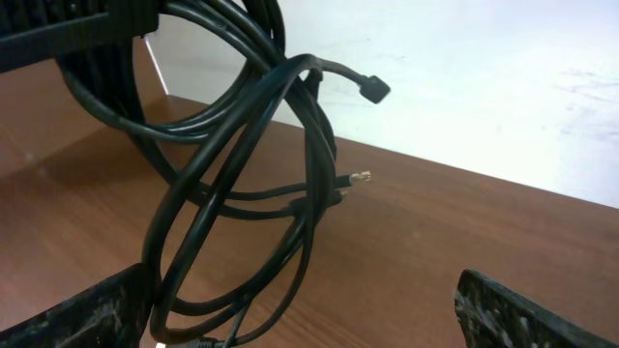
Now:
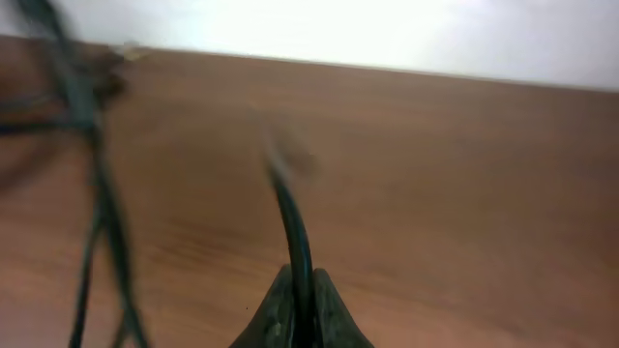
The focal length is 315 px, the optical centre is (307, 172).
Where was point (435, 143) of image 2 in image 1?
[571, 278]
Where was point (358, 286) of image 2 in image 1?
out of view
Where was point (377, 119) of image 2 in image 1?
[500, 234]
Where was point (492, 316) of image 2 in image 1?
out of view
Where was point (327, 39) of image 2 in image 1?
[455, 144]
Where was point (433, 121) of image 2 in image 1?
[570, 251]
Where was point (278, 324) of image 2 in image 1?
on the gripper
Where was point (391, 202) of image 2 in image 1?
hidden
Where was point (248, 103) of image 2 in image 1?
[367, 190]
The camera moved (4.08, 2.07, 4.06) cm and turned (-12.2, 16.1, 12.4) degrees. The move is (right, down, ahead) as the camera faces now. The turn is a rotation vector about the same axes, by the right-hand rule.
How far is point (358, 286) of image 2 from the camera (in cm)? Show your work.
Same point in image 1: out of view, so can't triangulate
Estimated depth ≈ 34.9 cm
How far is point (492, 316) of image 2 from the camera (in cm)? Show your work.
Same point in image 1: out of view, so can't triangulate
Estimated depth ≈ 32.2 cm
